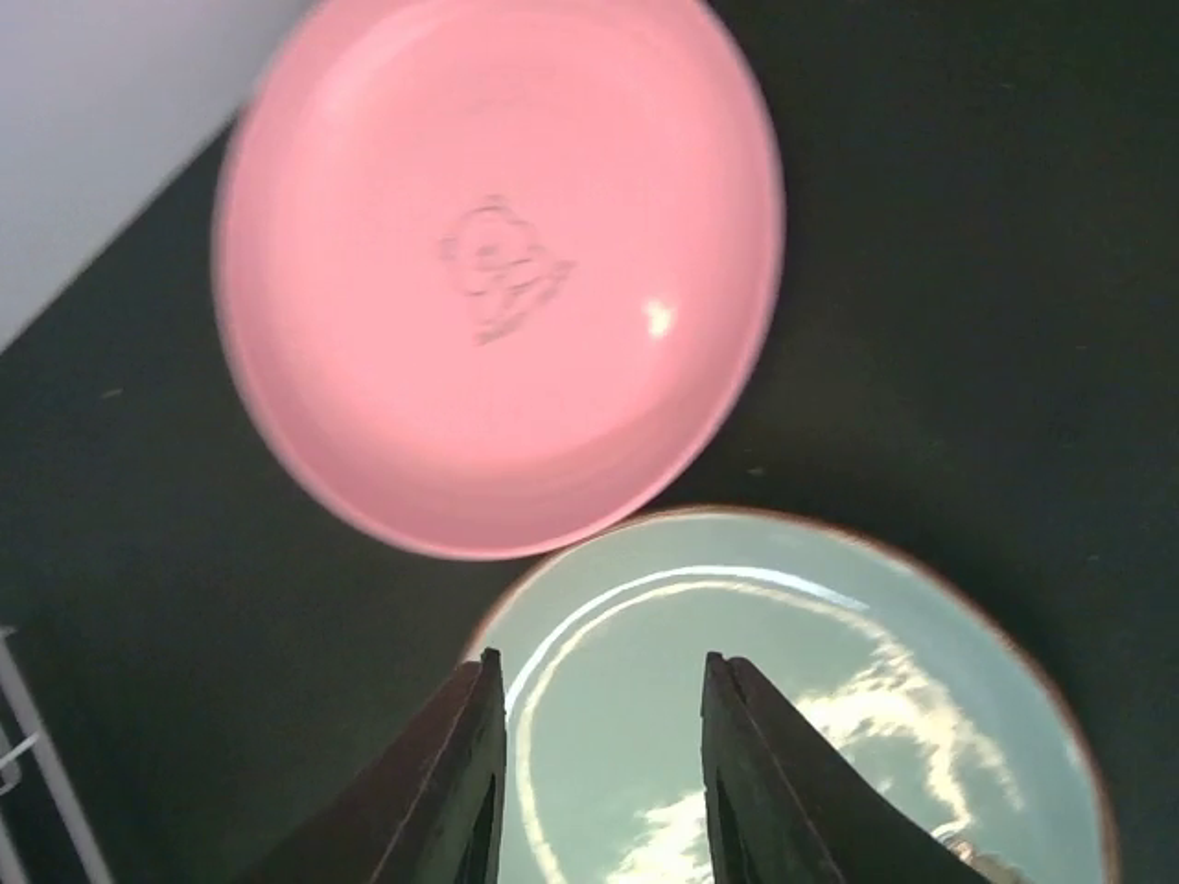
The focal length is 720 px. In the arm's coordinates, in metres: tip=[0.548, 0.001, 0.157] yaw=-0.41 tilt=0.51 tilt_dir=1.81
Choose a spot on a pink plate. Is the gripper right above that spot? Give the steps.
Pink plate: at (501, 221)
Where the gripper would land: (736, 533)
Error right in the image ≈ -0.083 m
Error up in the image ≈ 0.103 m
Image right, in the arm's axes = (cos(yaw), sin(yaw)) = (cos(-0.41), sin(-0.41)) = (0.917, -0.399)
Image up, in the arm's axes = (-sin(yaw), cos(yaw)) = (0.399, 0.917)
Move = error right × image right + error up × image up = -0.083 × (0.917, -0.399) + 0.103 × (0.399, 0.917) = (-0.035, 0.128) m
Target = tip + move = (0.548, 0.001) + (-0.035, 0.128) = (0.513, 0.129) m
Distance to move = √((-0.035)² + 0.128²) = 0.133 m
Lined up (within 0.02 m)? 0.133 ≥ 0.02, so no
